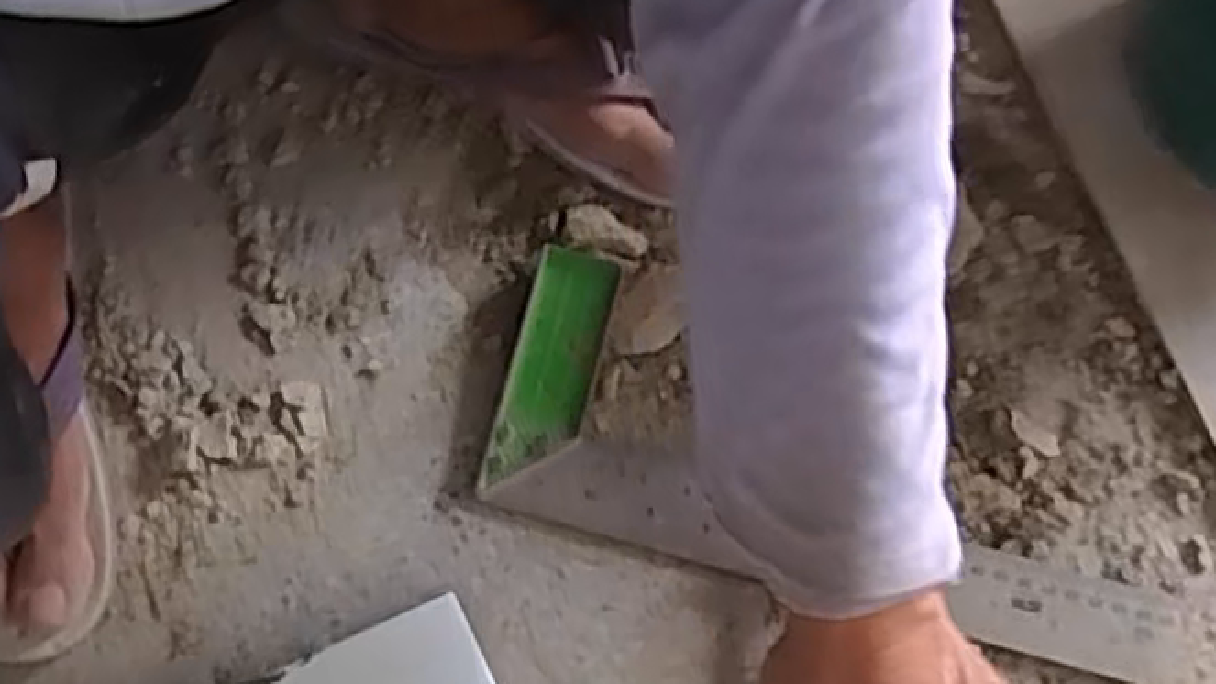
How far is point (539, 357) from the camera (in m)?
0.538
